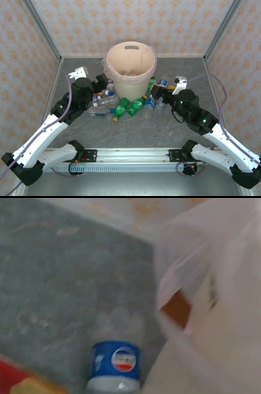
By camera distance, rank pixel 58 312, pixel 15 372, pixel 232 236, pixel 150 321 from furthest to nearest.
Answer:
pixel 150 321 → pixel 58 312 → pixel 15 372 → pixel 232 236

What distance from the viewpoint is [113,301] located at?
525 millimetres

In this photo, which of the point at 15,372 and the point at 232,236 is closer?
the point at 232,236

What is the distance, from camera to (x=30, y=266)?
51.6 centimetres

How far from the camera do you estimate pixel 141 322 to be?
447mm

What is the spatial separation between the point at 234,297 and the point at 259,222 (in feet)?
0.157

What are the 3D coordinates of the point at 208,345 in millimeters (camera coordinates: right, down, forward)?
(49, 31, 228)

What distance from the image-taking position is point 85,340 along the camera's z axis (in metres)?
0.474

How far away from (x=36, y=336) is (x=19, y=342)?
0.066 feet

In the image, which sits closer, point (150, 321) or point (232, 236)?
point (232, 236)

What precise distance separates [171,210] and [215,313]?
1.361 feet

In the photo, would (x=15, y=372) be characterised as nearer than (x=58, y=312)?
Yes

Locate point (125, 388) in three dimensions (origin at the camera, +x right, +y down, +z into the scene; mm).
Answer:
(-4, 98, 394)

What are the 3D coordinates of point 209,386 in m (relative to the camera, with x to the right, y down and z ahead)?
(0.049, 0.056, 0.222)

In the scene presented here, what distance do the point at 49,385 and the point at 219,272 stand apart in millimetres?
225

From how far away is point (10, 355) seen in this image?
0.434m

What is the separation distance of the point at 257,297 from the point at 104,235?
44.0 centimetres

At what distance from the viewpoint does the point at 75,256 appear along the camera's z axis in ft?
1.812

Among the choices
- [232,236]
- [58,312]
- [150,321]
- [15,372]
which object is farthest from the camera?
[150,321]

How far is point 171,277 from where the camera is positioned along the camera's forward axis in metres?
0.283

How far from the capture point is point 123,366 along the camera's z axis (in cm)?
40.2

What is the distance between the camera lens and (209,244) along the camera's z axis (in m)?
0.229

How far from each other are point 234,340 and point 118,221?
1.557ft
